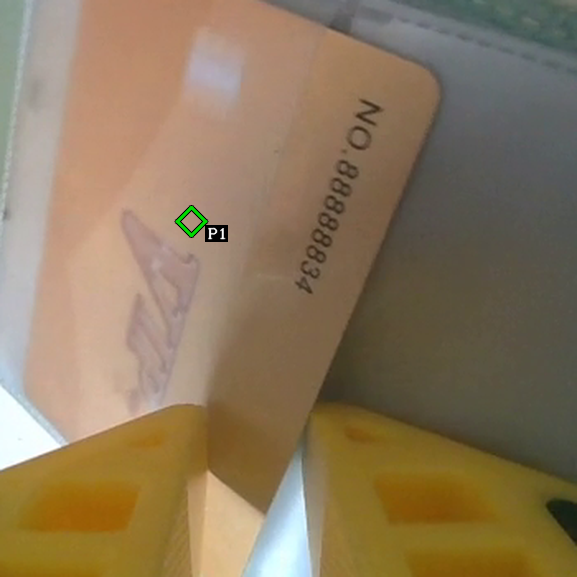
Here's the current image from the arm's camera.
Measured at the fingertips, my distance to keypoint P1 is 3 centimetres.
